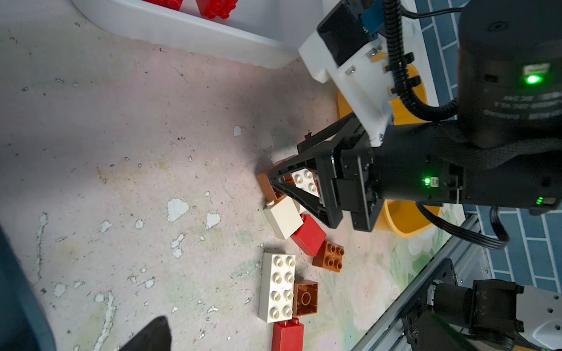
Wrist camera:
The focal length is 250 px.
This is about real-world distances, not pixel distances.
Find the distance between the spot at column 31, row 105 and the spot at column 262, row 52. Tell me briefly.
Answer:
Straight line: 7.5in.
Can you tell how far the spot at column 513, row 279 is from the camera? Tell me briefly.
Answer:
24.9in or so.
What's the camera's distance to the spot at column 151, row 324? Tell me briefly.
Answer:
The spot at column 151, row 324 sits about 3.7in away.
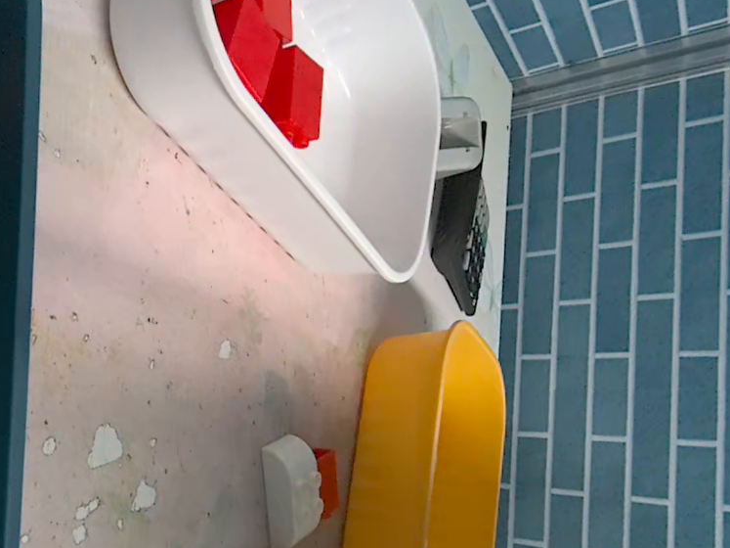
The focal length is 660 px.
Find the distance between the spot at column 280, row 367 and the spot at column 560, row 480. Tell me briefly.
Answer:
Straight line: 22.4in.
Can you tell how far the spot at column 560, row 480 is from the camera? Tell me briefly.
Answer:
34.0in or so.
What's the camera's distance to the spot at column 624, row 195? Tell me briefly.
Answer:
The spot at column 624, row 195 sits about 36.6in away.
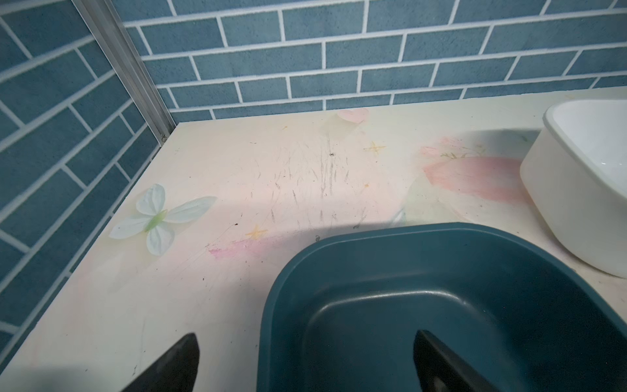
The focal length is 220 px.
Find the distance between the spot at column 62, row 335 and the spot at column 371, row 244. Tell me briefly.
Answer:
Straight line: 10.3in.
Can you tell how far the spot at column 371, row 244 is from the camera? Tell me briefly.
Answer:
5.5in or so.
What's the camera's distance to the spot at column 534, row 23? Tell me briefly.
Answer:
The spot at column 534, row 23 sits about 12.7in away.
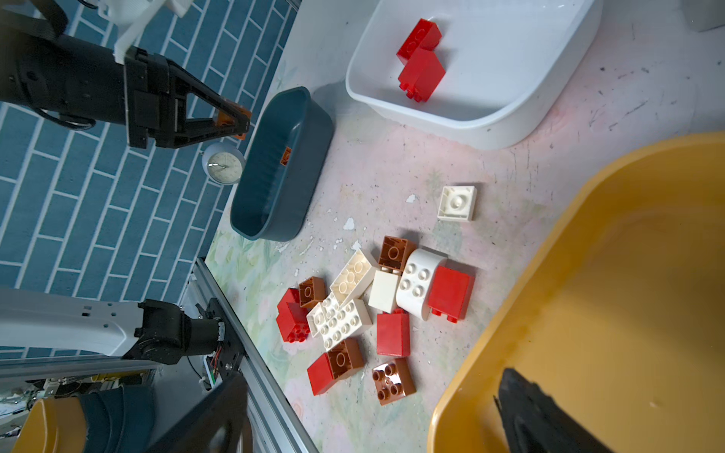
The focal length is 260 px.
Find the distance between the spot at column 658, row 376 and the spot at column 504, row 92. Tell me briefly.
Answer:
Straight line: 9.5in.
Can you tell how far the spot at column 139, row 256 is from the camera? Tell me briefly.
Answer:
25.9in or so.
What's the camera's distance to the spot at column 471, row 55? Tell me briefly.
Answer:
The spot at column 471, row 55 sits about 11.7in away.
